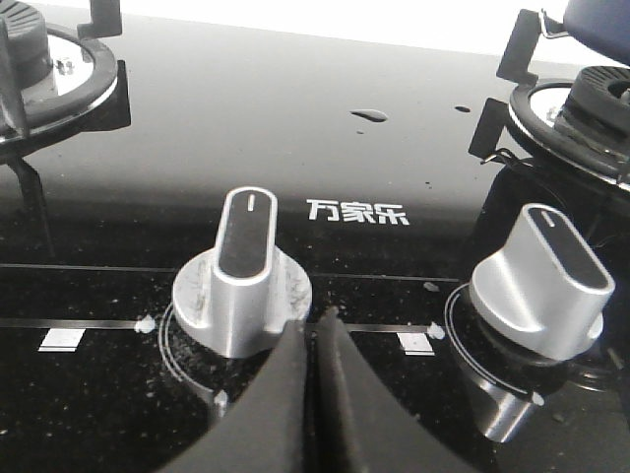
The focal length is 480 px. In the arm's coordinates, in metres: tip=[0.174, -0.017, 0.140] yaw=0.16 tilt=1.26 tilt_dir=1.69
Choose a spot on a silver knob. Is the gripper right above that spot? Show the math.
Silver knob: pixel (244, 276)
Spot straight below the gripper: (296, 428)
Error right in the picture ≈ -0.019 m
Error up in the picture ≈ 0.017 m
Picture right, in the arm's axes = (cos(yaw), sin(yaw)) = (cos(0.16), sin(0.16)) = (0.987, 0.159)
Picture up, in the arm's axes = (-sin(yaw), cos(yaw)) = (-0.159, 0.987)
Move = error right × picture right + error up × picture up = -0.019 × (0.987, 0.159) + 0.017 × (-0.159, 0.987) = (-0.021, 0.014) m
Target = tip + move = (0.174, -0.017) + (-0.021, 0.014) = (0.153, -0.003) m
Length of the move = √((-0.021)² + 0.014²) = 0.025 m
Lined up (within 0.02 m)? 0.025 ≥ 0.02, so no
